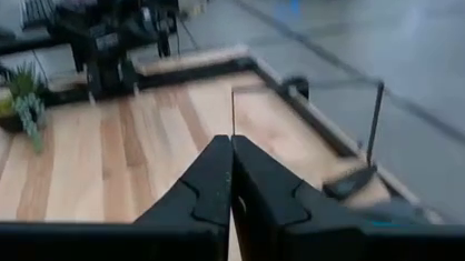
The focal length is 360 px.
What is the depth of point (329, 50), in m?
3.38
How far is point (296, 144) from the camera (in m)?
0.67
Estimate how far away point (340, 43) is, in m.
3.51
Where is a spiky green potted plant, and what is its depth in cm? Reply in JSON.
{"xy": [16, 112], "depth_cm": 73.2}
